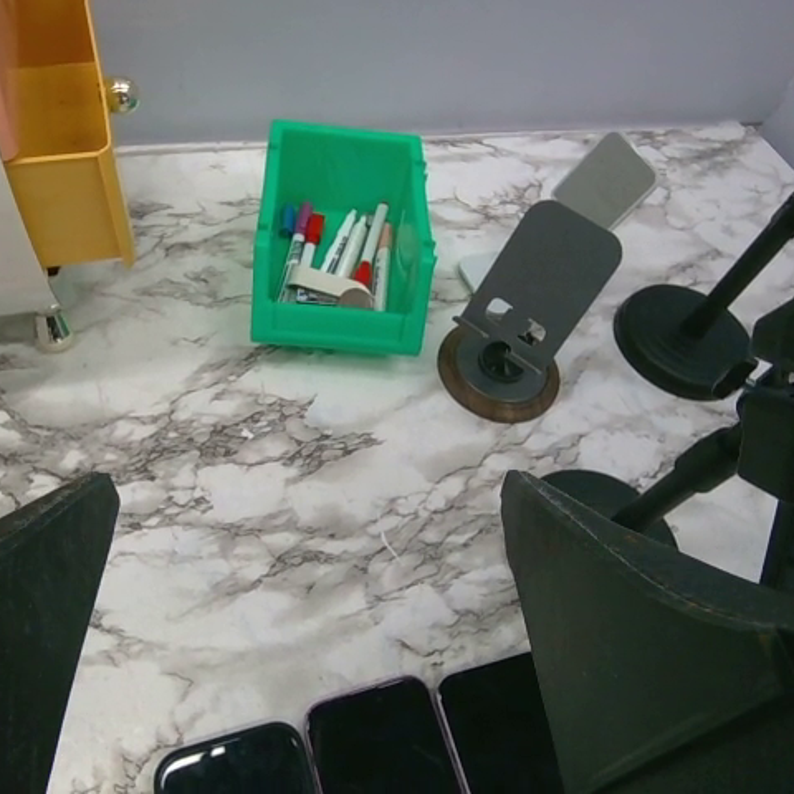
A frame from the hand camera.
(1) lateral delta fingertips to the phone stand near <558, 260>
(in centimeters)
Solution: Right: 14.7cm.
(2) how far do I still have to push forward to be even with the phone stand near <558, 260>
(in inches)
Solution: 10.0in.
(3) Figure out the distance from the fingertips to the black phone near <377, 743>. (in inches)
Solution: 9.6in.
